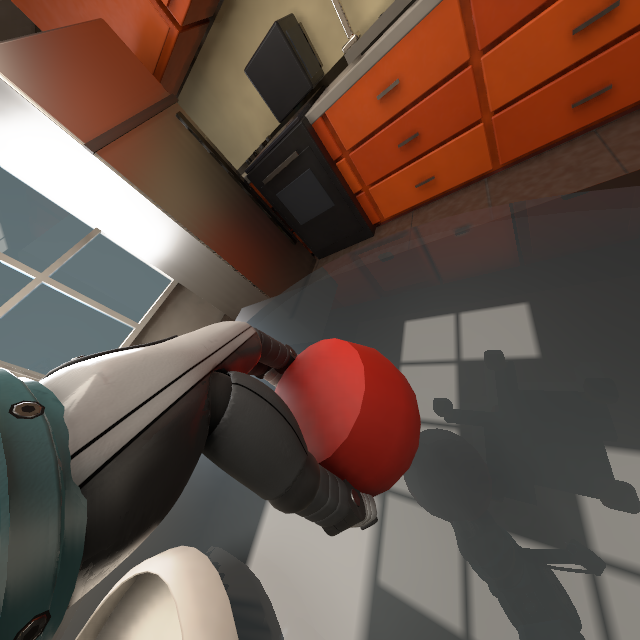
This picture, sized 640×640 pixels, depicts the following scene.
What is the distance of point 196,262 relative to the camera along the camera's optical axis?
5.421ft

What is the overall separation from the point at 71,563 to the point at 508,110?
1.857m

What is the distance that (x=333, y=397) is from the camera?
0.117 m

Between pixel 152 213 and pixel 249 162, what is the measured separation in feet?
2.687

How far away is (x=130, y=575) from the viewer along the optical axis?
28.0 centimetres

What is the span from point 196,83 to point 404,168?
1.731 metres

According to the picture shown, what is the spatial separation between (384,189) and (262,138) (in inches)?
46.47

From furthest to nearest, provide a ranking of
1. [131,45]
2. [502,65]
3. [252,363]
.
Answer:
[131,45], [502,65], [252,363]

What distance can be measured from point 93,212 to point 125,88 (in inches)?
28.52

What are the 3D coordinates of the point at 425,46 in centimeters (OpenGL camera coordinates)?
(48.4, 125.6, -108.4)

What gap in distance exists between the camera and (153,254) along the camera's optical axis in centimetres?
171.6

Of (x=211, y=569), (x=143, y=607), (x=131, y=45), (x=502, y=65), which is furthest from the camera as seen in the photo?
(x=131, y=45)

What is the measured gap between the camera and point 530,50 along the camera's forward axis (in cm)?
101.6

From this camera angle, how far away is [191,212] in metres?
1.438

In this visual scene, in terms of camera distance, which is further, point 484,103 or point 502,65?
point 484,103

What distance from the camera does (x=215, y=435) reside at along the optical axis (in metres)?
0.073

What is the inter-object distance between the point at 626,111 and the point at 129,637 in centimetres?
229.9

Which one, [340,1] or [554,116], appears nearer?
[554,116]

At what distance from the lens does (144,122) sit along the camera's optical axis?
131.7 centimetres

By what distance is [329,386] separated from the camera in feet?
0.398

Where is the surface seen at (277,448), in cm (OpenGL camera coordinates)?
(-1.5, -4.4, -8.1)

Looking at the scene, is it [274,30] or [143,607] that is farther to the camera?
[274,30]

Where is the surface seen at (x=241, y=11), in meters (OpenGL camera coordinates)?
(-0.479, 1.882, -1.440)
